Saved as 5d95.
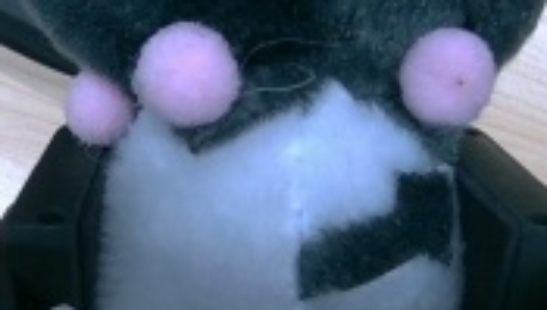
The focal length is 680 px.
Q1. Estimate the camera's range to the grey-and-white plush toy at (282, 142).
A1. 3.0 inches.

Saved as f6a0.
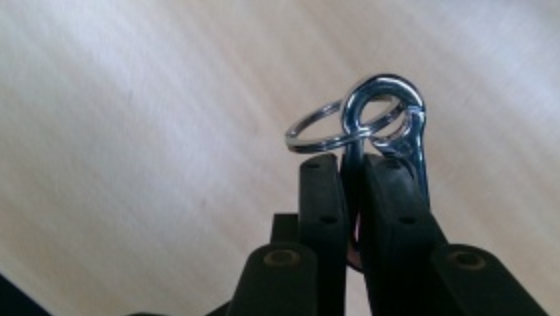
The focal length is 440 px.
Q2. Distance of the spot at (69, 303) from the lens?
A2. 8.4 inches.

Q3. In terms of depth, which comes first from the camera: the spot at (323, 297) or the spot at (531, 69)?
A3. The spot at (323, 297).

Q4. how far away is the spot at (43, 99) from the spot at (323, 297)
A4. 6.4 inches.

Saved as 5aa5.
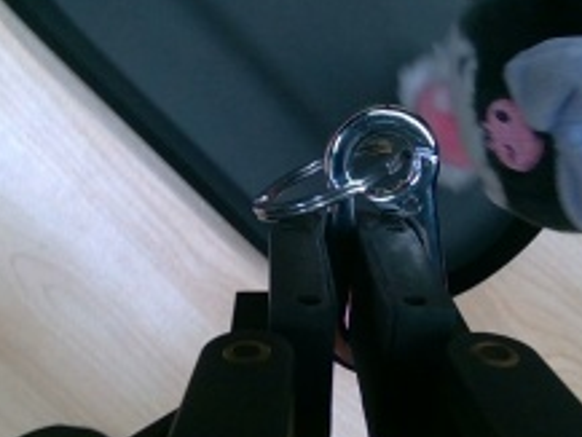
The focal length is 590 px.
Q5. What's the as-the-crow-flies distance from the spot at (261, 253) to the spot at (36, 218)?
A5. 4.3 inches.

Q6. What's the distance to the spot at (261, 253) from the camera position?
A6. 11.0 inches.

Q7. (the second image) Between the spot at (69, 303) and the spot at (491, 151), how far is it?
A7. 8.3 inches.

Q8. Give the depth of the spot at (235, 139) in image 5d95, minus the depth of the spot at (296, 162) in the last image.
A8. -7.7 inches.

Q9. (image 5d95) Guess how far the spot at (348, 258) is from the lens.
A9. 3.0 inches.

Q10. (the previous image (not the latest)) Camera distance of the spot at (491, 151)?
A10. 7.6 inches.

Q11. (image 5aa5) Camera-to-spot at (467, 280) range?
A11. 11.1 inches.

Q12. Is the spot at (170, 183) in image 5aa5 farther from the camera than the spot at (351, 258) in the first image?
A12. Yes.

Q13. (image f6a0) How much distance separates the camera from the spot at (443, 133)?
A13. 7.5 inches.

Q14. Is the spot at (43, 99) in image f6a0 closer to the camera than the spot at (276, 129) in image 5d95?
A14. No.

